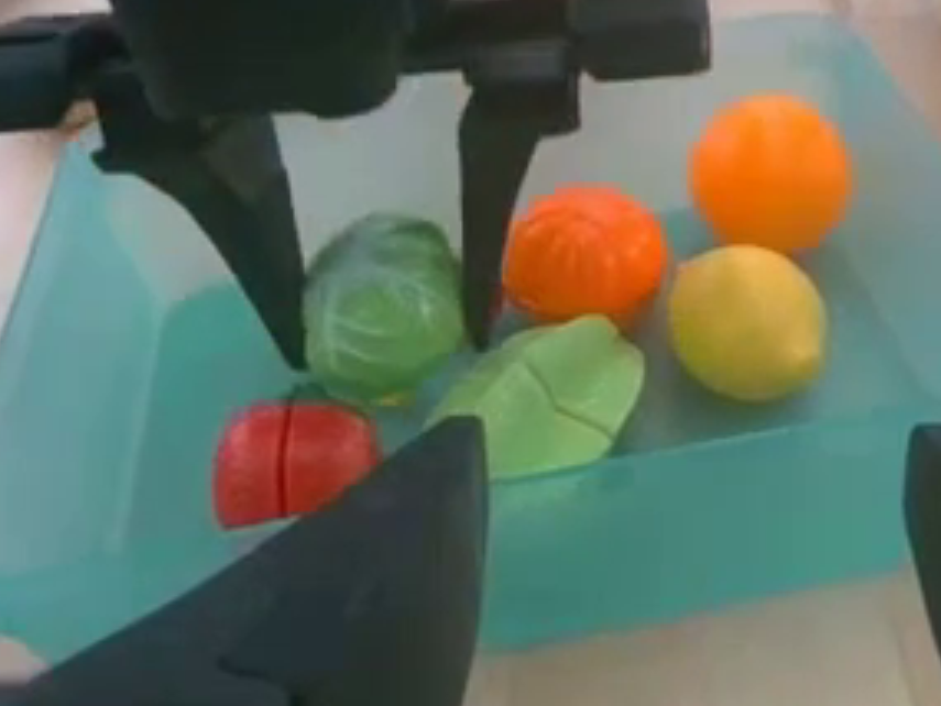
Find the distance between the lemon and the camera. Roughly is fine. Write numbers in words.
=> Twenty-nine centimetres
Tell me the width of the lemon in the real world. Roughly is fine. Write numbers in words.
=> Four centimetres
